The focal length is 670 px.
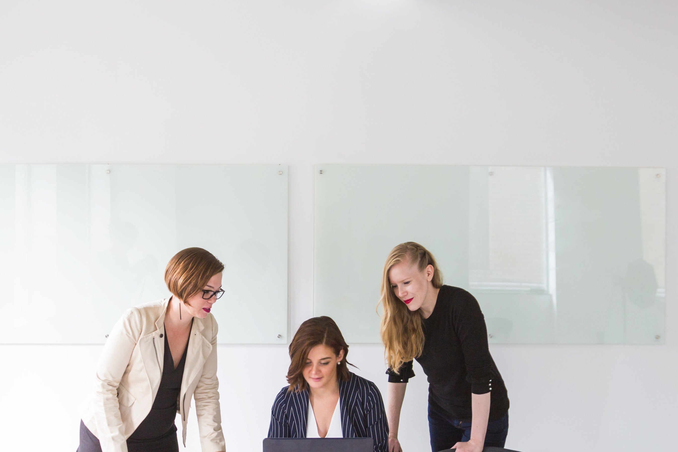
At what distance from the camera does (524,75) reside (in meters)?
3.59

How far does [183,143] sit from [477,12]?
1.74 m

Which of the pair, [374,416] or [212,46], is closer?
[374,416]

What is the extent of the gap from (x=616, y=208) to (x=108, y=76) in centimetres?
283

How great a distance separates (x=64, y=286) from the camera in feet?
11.7

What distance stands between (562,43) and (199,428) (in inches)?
106

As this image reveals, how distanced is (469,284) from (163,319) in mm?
1694

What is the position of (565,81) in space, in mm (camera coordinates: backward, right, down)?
(-3594, 1230, -784)

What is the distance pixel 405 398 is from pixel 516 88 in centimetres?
178

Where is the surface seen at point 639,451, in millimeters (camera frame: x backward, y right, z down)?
(-3622, 1618, 1210)

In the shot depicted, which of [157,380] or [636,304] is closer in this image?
[157,380]

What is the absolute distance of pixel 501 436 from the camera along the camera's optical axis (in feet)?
9.66

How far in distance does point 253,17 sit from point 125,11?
0.69 meters

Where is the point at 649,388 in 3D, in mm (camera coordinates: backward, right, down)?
(-3628, 1676, 874)

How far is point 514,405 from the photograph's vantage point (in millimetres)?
3604

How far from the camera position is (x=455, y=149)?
141 inches

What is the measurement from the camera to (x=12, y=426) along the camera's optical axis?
11.8ft

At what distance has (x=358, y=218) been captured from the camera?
11.7ft

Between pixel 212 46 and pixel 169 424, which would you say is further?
pixel 212 46

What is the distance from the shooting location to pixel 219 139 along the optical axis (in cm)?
357

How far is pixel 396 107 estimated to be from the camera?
3.58m
